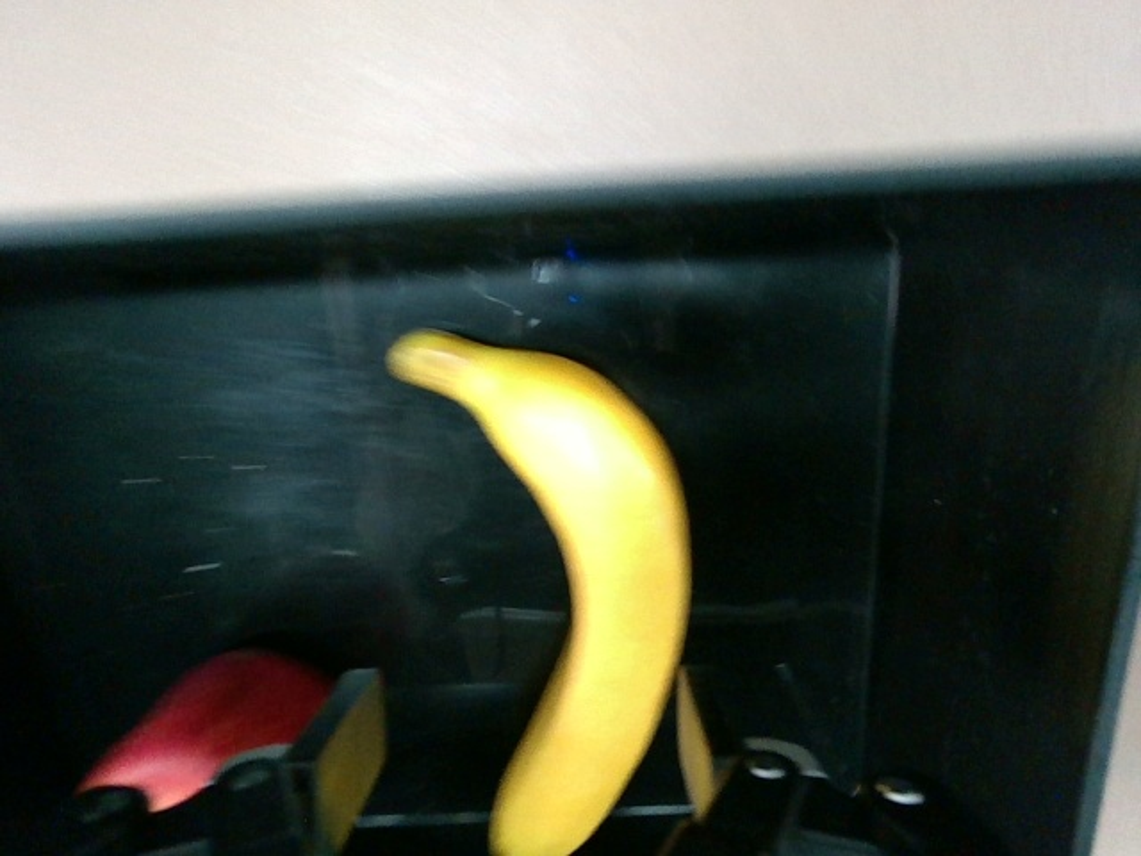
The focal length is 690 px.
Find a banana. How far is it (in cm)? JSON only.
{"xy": [598, 591], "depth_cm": 20.2}
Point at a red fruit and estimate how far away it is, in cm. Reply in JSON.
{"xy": [205, 716], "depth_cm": 20.8}
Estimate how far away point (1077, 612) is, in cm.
16.3
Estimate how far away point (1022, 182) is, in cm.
15.0
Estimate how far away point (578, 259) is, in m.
0.210
